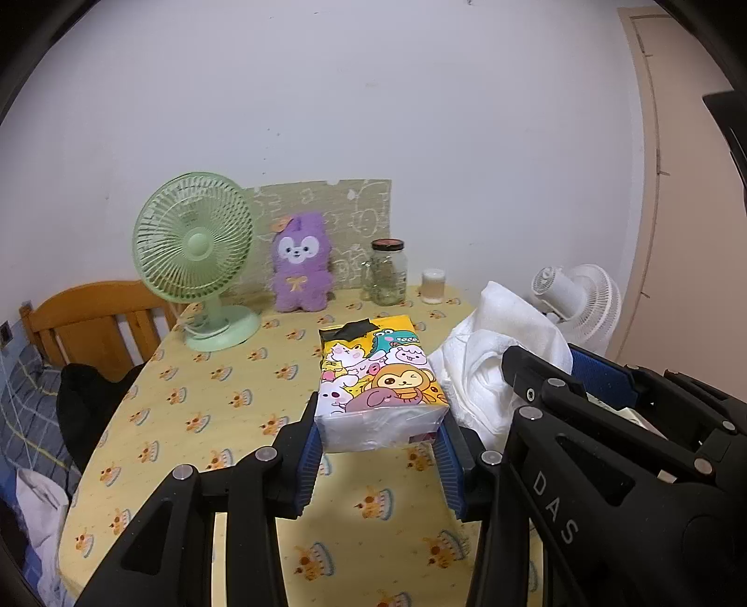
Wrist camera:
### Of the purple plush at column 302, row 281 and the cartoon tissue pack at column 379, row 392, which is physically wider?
the purple plush

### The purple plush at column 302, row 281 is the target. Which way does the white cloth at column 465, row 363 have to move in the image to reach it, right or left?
left

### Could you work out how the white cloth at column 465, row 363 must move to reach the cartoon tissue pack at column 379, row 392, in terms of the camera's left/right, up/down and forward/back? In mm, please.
39 millimeters left / 7 millimeters down / 24 millimeters back

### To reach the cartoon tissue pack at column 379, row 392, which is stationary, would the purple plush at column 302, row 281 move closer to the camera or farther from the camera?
closer

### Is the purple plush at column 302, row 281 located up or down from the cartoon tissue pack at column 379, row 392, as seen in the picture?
up

